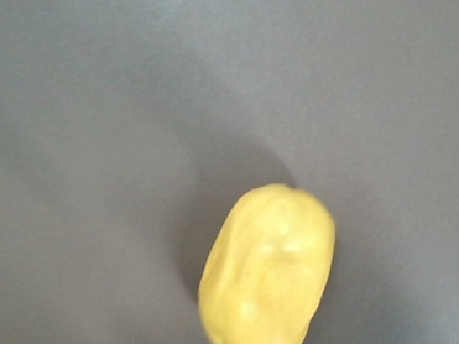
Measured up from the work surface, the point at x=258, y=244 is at 0.07 m.
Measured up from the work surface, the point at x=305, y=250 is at 0.07 m.
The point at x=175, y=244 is 0.00 m above the work surface.
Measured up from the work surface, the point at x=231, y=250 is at 0.06 m.
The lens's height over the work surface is 0.25 m.
